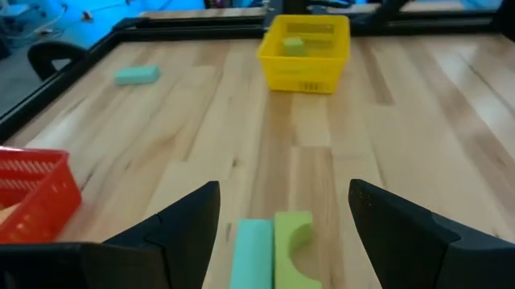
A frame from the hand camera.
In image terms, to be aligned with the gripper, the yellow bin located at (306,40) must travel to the left.
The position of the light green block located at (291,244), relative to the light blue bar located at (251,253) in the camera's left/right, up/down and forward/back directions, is 2.9 cm right, 0.9 cm up and 0.6 cm back.
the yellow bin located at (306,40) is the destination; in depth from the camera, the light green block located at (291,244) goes farther
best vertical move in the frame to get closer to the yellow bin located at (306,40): up
